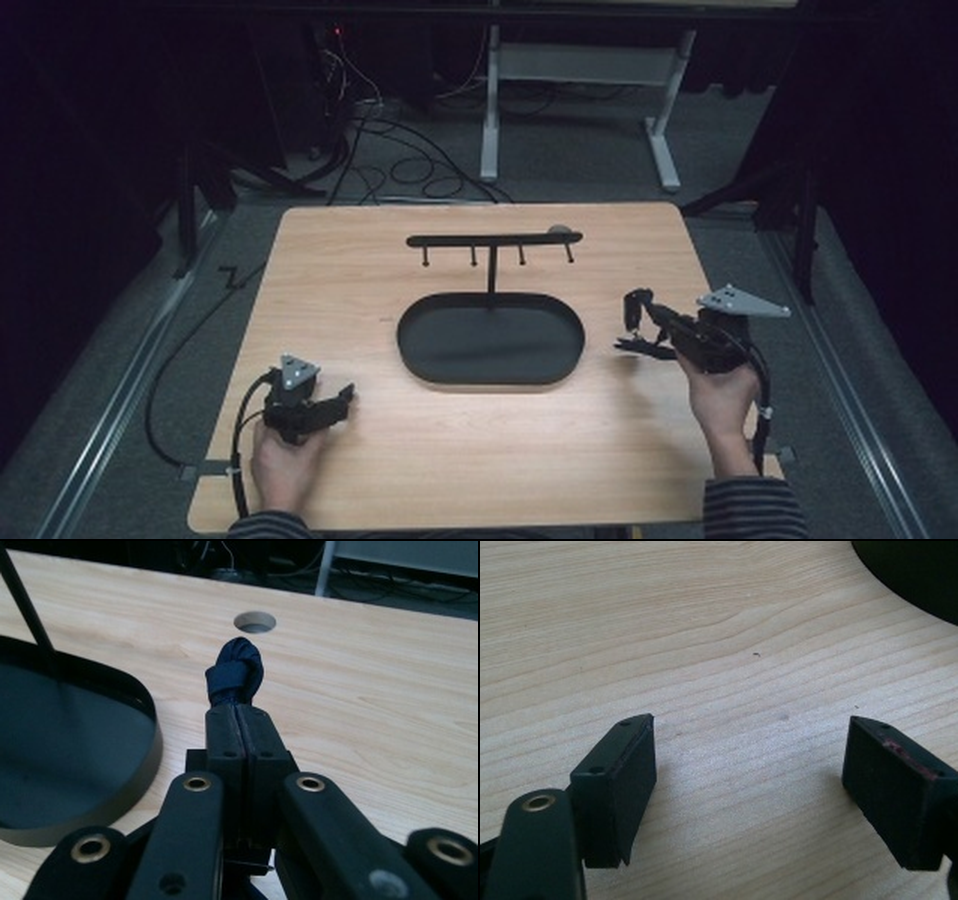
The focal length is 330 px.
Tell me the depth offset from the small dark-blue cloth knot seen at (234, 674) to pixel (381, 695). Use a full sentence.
The depth of pixel (381, 695) minus the depth of the small dark-blue cloth knot seen at (234, 674) comes out to 6.8 inches.
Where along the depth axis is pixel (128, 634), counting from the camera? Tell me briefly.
Pixel (128, 634) has a depth from the camera of 14.7 inches.
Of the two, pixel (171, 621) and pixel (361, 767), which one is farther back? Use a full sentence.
Comparing pixel (171, 621) with pixel (361, 767), the object at greater depth is pixel (171, 621).
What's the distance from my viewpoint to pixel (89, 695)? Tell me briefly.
The image puts pixel (89, 695) at a depth of 11.7 inches.
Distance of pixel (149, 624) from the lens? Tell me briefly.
Along the camera's viewing axis, pixel (149, 624) is 15.2 inches out.
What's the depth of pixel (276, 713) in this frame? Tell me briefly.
Pixel (276, 713) has a depth from the camera of 11.4 inches.
